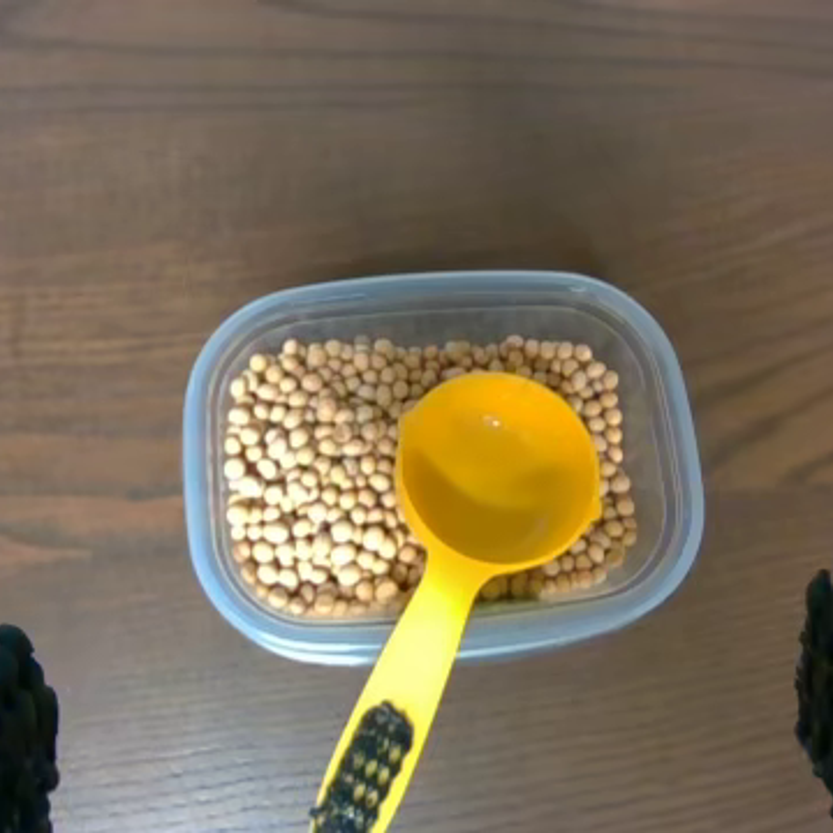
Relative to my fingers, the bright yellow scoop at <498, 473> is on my right.
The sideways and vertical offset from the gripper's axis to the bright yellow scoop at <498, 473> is 0.032 m right and 0.050 m down.
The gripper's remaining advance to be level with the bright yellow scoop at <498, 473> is 0.146 m.
